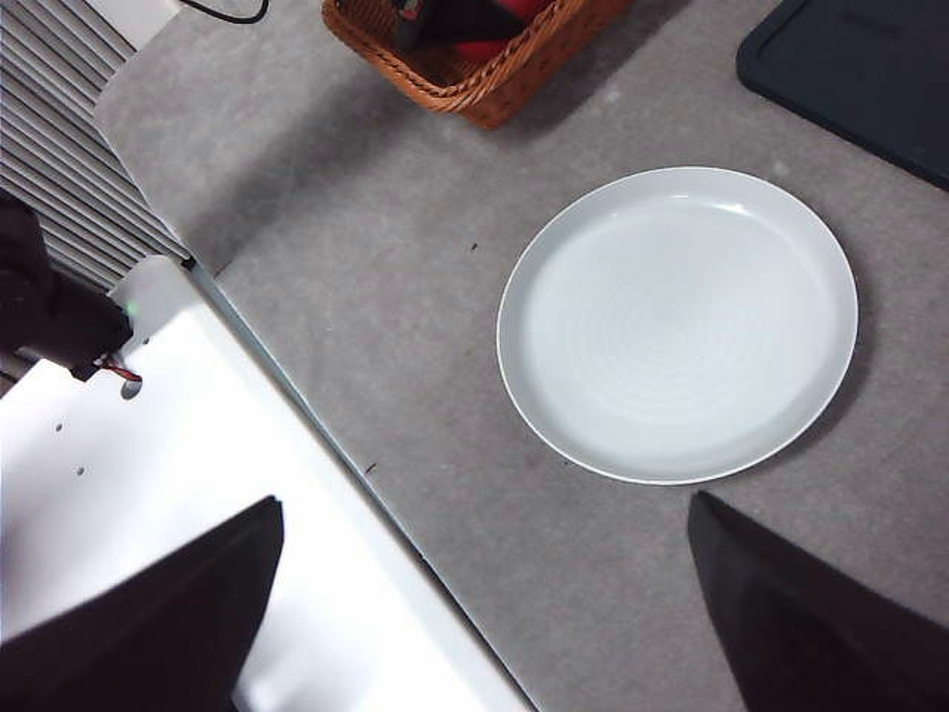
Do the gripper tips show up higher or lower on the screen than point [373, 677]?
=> In the image, the gripper tips appear higher than point [373, 677].
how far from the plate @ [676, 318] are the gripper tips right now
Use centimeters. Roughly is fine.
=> Estimated at 27 centimeters.
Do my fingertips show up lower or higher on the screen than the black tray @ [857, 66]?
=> The fingertips are lower in the image.
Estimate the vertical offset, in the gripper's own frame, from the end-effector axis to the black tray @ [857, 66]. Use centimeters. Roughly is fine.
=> It's 9 centimeters up in the gripper's frame.
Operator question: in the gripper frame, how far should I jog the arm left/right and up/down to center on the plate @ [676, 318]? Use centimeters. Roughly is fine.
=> It's 10 centimeters right and 4 centimeters down in the gripper's frame.
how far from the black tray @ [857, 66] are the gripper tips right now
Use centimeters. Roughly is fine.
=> Estimated at 39 centimeters.
